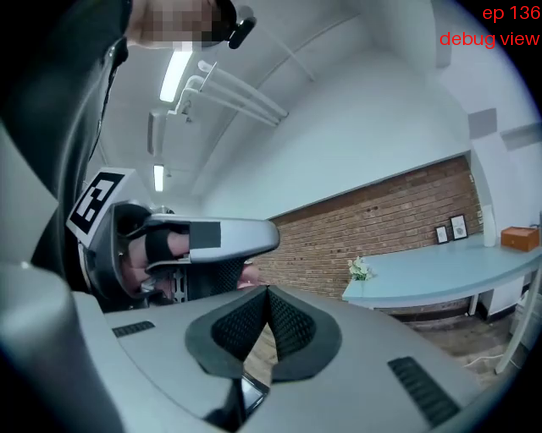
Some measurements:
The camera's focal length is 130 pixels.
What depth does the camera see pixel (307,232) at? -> ~1.58 m
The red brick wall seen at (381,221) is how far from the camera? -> ~0.99 m
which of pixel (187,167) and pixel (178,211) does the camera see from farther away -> pixel (178,211)
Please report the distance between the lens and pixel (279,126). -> ~1.65 m
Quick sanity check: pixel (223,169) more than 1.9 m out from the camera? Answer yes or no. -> yes
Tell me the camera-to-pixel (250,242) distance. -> ~0.09 m
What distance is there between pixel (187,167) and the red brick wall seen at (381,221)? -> ~3.79 m
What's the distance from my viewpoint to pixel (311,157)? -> ~1.35 m
